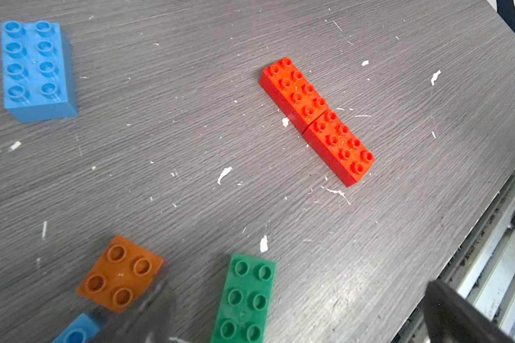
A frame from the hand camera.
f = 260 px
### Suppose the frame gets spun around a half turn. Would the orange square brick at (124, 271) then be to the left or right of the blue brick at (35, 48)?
left

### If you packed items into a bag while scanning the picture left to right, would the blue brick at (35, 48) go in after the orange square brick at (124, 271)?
no

